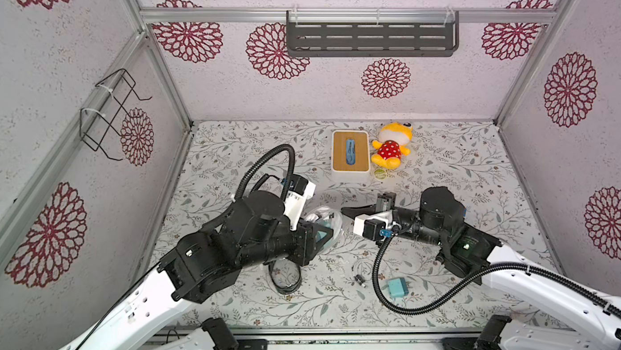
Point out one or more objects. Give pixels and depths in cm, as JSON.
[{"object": "teal charger cube", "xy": [397, 287], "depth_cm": 84.4}, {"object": "yellow plush toy", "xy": [389, 146], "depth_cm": 108.3}]
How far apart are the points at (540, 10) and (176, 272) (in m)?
1.114
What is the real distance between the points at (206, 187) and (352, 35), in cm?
64.7
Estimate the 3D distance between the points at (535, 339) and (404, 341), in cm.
30.1
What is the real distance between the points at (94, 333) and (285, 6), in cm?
84.7
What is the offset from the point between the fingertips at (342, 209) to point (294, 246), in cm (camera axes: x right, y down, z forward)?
-8.6, 4.3, -12.0
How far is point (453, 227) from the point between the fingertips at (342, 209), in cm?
22.2
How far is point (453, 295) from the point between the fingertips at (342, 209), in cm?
25.7
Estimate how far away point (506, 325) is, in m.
0.661
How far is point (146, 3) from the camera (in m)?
0.932
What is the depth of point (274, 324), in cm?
80.8
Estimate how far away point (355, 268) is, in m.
0.878
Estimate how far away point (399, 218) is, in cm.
61.7
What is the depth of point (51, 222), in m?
0.671
